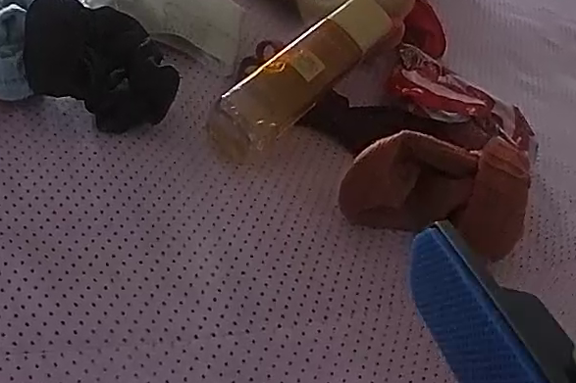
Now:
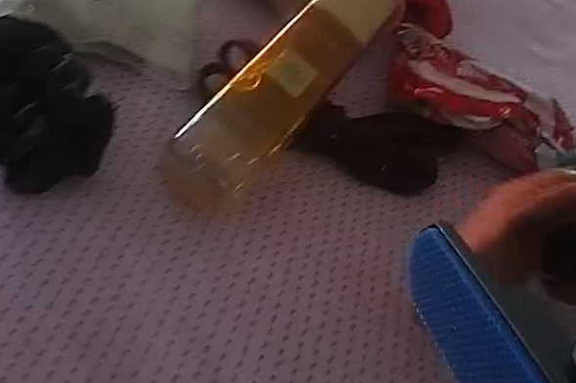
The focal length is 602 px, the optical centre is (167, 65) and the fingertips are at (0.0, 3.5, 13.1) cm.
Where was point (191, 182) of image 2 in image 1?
[228, 135]
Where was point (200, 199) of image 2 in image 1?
[233, 148]
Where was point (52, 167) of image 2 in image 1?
[130, 116]
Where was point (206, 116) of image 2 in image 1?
[242, 88]
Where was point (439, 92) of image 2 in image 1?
[420, 92]
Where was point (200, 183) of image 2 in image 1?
[234, 135]
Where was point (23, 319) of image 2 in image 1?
[102, 212]
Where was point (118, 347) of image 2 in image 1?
[167, 235]
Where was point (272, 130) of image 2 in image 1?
[289, 104]
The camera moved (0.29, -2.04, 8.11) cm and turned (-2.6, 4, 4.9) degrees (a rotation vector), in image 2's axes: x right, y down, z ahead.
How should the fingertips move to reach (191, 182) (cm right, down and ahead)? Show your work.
Same point in image 1: (228, 135)
Lens distortion: small
Without the rotation = (228, 135) rotated by (2.6, -4, -4.9) degrees = (190, 104)
Parallax in y = 104 - 182 = -78 px
Pixels from centre = 104 - 65 = 39 px
Depth = (focal length * move down - pixels from centre * move ahead) / parallax = (602 * (-2.04) - 39 * 8.11) / (-78) = (-1228.08 - 316.29) / (-78) = -1544.37 / (-78) = 19.8 cm
Right of the camera = (x - centre x) * depth / focal length = (191 - 167) * 19.8 / 602 = 0.8 cm
Down from the camera = (y - centre y) * depth / focal length = (182 - 65) * 19.8 / 602 = 3.8 cm
Offset = (right, down, depth) - fingertips = (0.8, 3.8, 19.8) - (0.0, 3.5, 13.1) = (0.8, 0.3, 6.7) cm
If I closed now, would that point be between the fingertips? no
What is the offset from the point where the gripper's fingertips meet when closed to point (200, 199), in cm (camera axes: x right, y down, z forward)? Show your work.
Same point in image 1: (233, 148)
Lens distortion: small
Without the rotation = (233, 148) rotated by (2.6, -4, -4.9) degrees = (196, 116)
Parallax in y = 116 - 199 = -83 px
Pixels from centre = 116 - 65 = 51 px
Depth = (focal length * move down - pixels from centre * move ahead) / parallax = (602 * (-2.04) - 51 * 8.11) / (-83) = (-1228.08 - 413.61) / (-83) = -1641.69 / (-83) = 19.8 cm
Right of the camera = (x - centre x) * depth / focal length = (200 - 167) * 19.8 / 602 = 1.1 cm
Down from the camera = (y - centre y) * depth / focal length = (199 - 65) * 19.8 / 602 = 4.4 cm
Offset = (right, down, depth) - fingertips = (1.1, 4.4, 19.8) - (0.0, 3.5, 13.1) = (1.1, 0.9, 6.7) cm
If I closed now, would that point be between the fingertips? no
